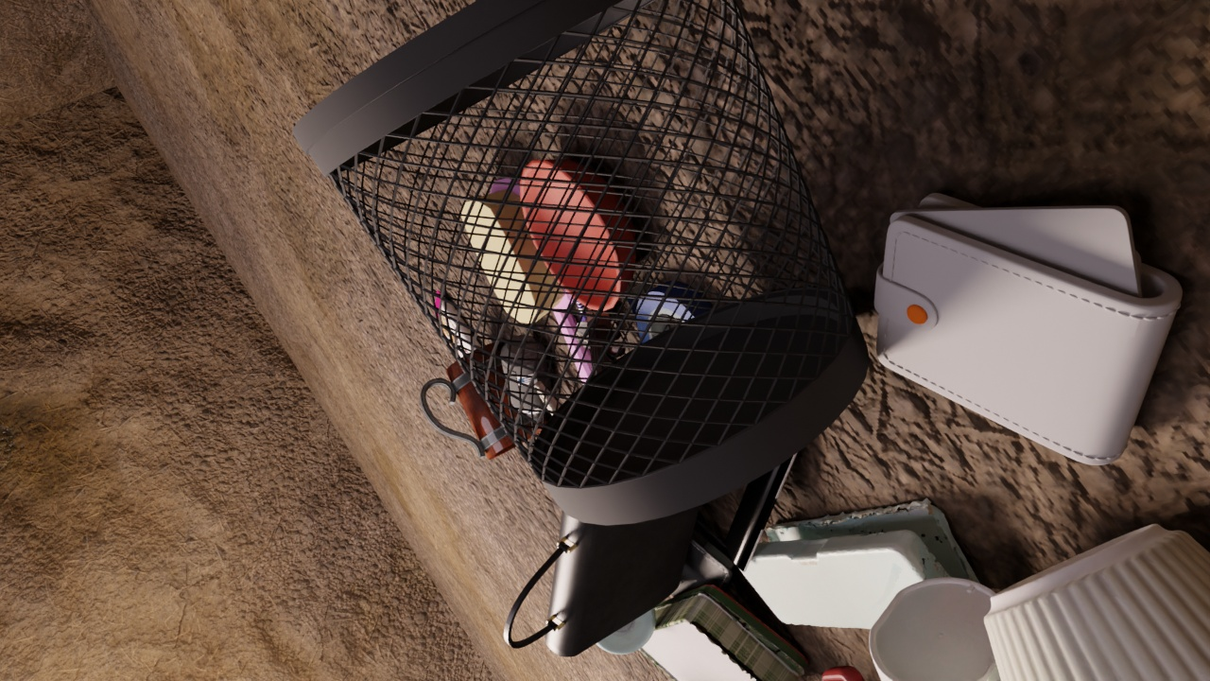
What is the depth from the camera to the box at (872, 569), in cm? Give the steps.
Edge pixels: (753, 587), (962, 553)
Physical span across the view: about 14.2 cm
Span in the image = sqrt((962 - 753)^2 + (587 - 553)^2) = 212 px
Focal length: about 870 px
Depth = focal length * physical span / span in the image = 870 * 14.2 / 212 = 58.3 cm
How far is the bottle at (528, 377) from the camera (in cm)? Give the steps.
Edge pixels: (515, 339), (537, 420)
Physical span across the view: about 8.8 cm
Span in the image = sqrt((537 - 515)^2 + (420 - 339)^2) = 84 px
Depth = focal length * physical span / span in the image = 870 * 8.8 / 84 = 91.1 cm
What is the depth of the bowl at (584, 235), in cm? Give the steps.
Edge pixels: (531, 160), (610, 310)
Physical span across the view: about 12.6 cm
Span in the image = sqrt((610 - 531)^2 + (310 - 160)^2) = 170 px
Depth = focal length * physical span / span in the image = 870 * 12.6 / 170 = 64.5 cm
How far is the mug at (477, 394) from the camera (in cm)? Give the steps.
Edge pixels: (449, 364), (500, 456)
Physical span across the view: about 11.8 cm
Span in the image = sqrt((500 - 449)^2 + (456 - 364)^2) = 105 px
Depth = focal length * physical span / span in the image = 870 * 11.8 / 105 = 97.8 cm
